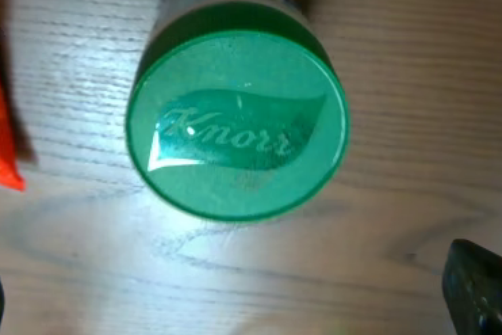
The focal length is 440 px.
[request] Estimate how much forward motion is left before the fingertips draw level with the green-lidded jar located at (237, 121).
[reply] The along-axis distance from the fingertips to the green-lidded jar located at (237, 121) works out to 41 mm.
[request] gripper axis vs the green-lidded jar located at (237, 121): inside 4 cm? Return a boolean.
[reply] True
